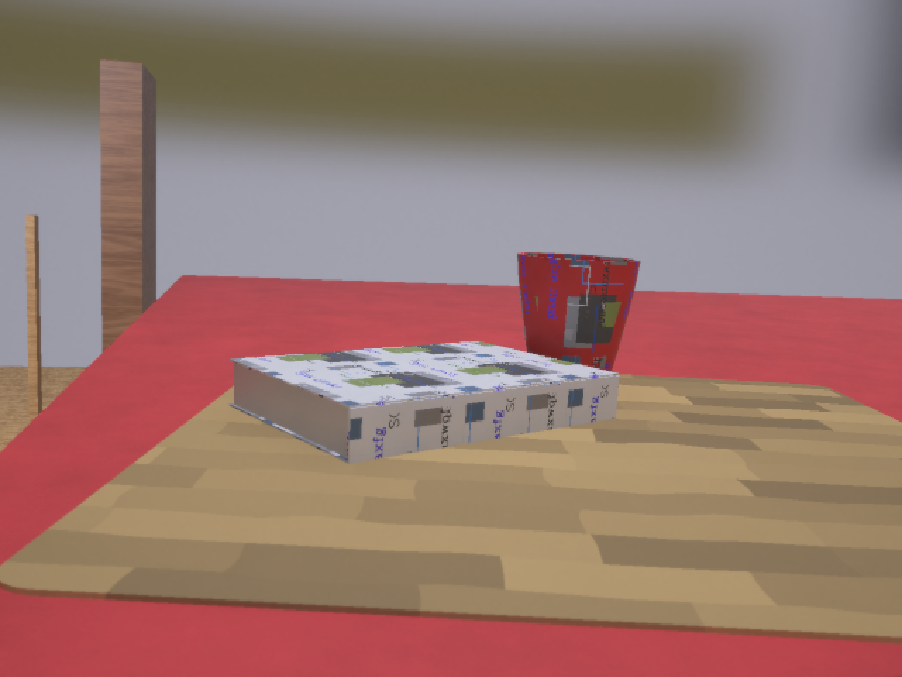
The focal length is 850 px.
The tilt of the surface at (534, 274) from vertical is 7 deg.
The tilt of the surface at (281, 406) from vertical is 0 deg.
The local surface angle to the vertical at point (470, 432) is 0 deg.
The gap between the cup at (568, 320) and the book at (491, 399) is 0.5 inches.
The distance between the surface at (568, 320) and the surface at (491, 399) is 4.9 inches.
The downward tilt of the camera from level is 9 deg.
